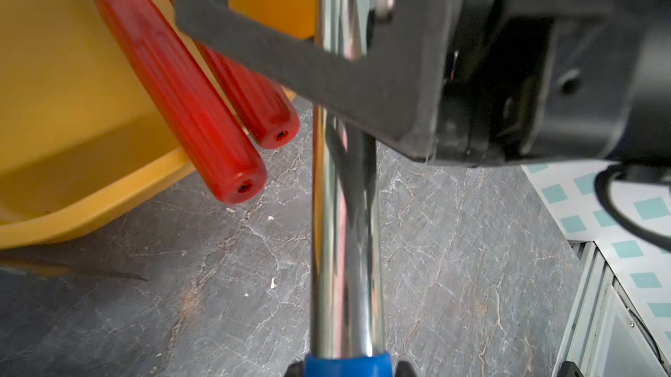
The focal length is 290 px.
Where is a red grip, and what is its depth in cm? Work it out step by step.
Position in the image: (223, 155)
Endpoints: (155, 105), (204, 74)
Apparent span = √((204 - 155)² + (105 - 74)²) = 58 px
Real span ≈ 2.5 cm
Depth = focal length · real span / apparent span = 290 · 2.5 / 58 = 12.5 cm
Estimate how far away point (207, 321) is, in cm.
19.4
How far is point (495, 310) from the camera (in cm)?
33.5
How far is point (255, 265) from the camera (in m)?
0.217
